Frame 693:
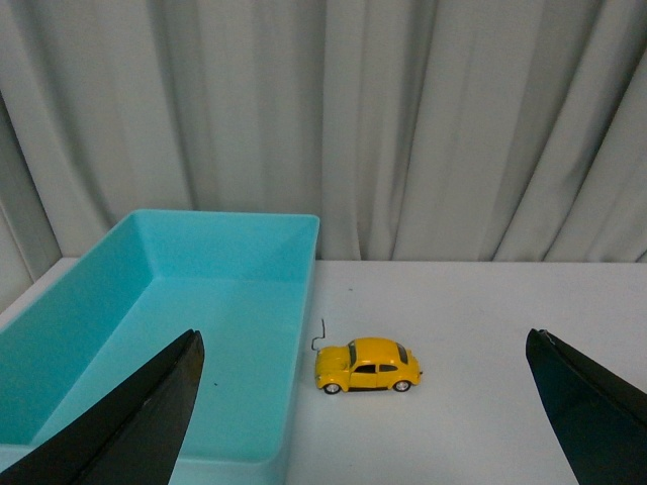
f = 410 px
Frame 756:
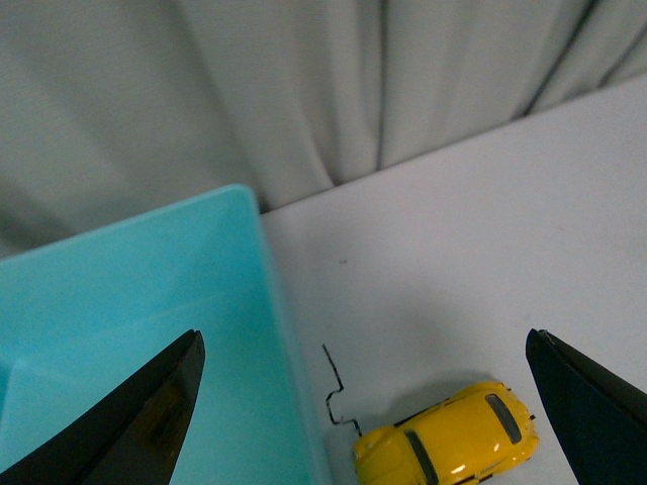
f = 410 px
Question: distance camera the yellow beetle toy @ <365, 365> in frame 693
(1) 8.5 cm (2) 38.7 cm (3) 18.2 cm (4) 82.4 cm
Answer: (2)

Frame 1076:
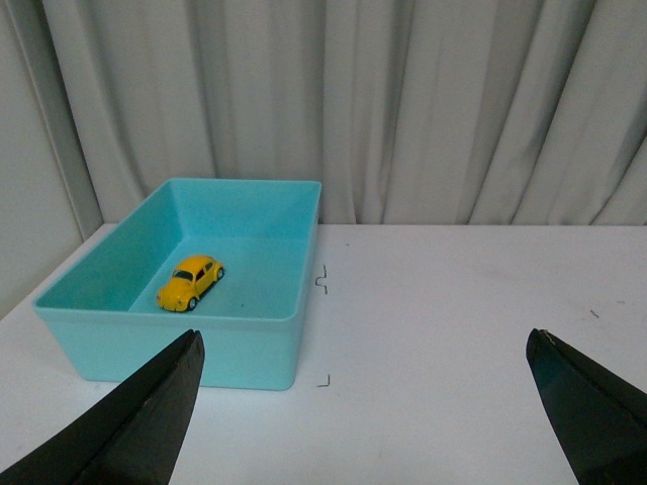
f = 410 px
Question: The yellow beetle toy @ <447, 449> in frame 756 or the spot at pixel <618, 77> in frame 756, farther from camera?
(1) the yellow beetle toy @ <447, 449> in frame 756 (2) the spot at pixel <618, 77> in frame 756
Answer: (2)

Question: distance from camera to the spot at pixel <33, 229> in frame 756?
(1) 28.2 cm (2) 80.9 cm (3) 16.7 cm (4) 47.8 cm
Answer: (1)

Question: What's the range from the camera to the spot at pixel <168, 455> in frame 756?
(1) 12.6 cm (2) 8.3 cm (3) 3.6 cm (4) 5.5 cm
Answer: (2)

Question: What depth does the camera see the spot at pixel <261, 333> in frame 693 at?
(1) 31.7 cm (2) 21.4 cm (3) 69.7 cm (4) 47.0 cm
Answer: (4)

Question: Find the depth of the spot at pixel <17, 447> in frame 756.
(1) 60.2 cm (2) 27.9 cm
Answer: (2)

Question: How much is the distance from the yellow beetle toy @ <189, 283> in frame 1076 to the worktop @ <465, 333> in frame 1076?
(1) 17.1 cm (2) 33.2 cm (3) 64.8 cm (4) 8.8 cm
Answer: (2)

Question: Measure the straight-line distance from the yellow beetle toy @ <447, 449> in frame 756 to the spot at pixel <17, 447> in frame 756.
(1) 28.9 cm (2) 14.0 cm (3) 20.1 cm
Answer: (1)

